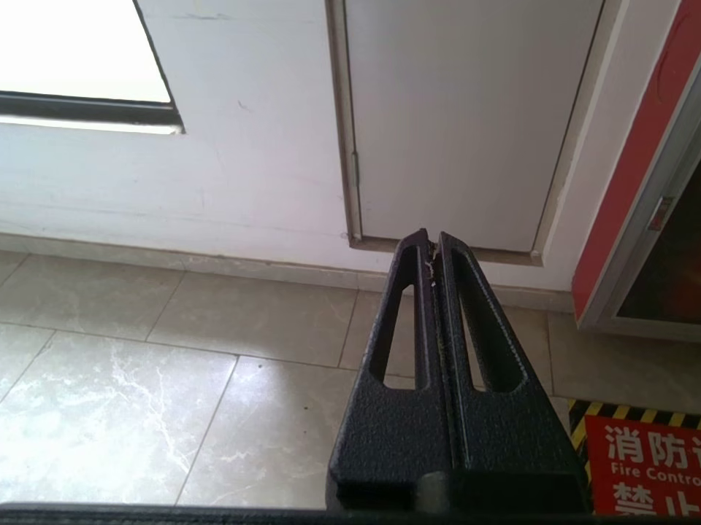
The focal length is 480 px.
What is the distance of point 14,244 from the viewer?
67.01 inches

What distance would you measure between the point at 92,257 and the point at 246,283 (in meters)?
0.546

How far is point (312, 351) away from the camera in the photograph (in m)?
1.359

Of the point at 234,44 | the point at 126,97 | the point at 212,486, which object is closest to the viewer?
the point at 234,44

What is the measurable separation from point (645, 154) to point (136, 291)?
1.449 meters

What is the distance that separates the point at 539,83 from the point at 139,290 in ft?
4.270

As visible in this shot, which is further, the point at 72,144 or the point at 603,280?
the point at 72,144

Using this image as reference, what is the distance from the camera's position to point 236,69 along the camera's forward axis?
105.4 centimetres

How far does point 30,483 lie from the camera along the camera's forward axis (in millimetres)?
1184

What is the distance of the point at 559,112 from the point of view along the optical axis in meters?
0.996

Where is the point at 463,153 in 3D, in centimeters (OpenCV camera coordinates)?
(26.9, -26.1, 112.1)

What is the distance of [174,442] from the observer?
121.4cm

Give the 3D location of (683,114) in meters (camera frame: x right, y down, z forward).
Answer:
(0.547, -0.244, 0.738)

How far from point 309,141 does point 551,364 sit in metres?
0.869

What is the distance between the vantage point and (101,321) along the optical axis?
1.492 metres

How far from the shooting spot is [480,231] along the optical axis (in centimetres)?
128.7

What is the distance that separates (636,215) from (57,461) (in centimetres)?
144.2

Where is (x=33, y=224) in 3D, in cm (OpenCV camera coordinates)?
(-101.7, -12.3, 161.0)

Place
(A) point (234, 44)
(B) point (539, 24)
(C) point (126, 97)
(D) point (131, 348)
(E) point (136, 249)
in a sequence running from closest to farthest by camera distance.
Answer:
(B) point (539, 24) < (A) point (234, 44) < (C) point (126, 97) < (D) point (131, 348) < (E) point (136, 249)

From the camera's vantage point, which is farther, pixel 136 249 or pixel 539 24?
pixel 136 249

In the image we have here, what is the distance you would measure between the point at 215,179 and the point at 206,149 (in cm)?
9.3

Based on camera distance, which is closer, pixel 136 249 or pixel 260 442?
pixel 260 442

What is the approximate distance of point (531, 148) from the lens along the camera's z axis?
107.3 cm
